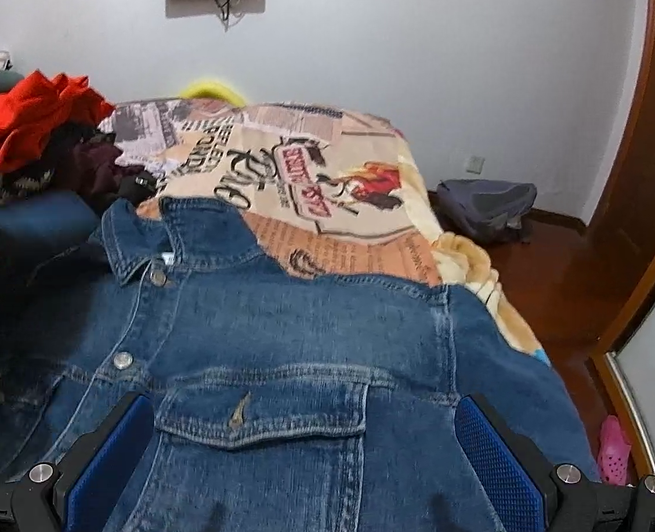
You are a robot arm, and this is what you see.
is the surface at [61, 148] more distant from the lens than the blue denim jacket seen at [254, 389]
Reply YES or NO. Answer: YES
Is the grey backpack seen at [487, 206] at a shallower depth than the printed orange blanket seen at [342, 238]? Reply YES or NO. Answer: NO
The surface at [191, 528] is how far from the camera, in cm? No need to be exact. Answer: Approx. 12 centimeters
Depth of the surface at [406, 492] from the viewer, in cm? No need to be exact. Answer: Approx. 14 centimeters
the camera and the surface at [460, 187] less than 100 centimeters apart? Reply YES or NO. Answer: NO
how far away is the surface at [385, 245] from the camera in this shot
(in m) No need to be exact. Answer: Approx. 0.46 meters
